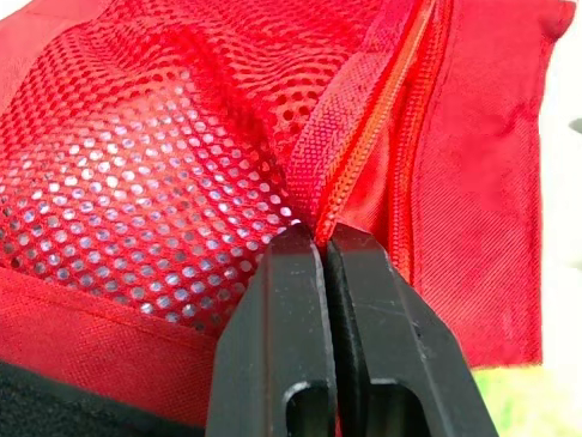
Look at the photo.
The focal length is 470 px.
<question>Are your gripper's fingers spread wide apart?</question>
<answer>No, the fingers are close together.</answer>
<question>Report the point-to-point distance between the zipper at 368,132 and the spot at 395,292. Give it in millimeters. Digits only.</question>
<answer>42</answer>
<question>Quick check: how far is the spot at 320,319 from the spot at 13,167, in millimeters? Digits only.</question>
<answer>85</answer>
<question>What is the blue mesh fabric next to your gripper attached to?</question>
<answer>The mesh fabric is red, not blue, and it is joined to solid red fabric.</answer>
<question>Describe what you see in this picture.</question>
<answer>A black two-fingered gripper is at a partly open zipper on a red fabric item with a mesh panel.</answer>
